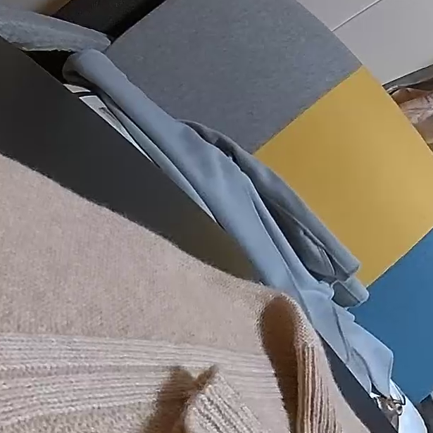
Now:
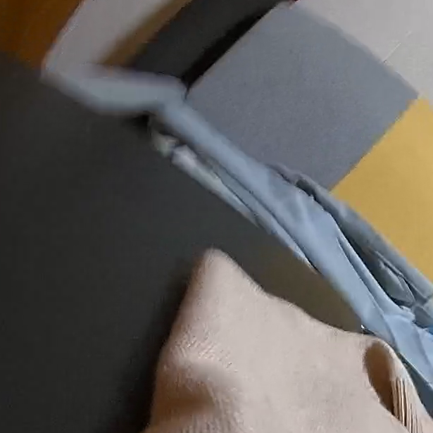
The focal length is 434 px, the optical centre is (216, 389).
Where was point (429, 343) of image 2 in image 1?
[347, 323]
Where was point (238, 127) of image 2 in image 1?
[159, 81]
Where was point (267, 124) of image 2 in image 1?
[190, 79]
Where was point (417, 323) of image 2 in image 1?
[336, 300]
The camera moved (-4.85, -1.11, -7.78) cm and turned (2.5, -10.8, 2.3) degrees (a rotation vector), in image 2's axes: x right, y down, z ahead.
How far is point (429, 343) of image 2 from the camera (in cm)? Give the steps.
In image 1: (347, 323)
Lens distortion: too large to triangulate
Depth ≈ 86.1 cm
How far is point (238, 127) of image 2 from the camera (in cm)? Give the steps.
In image 1: (159, 81)
Lens distortion: too large to triangulate
Depth ≈ 79.1 cm
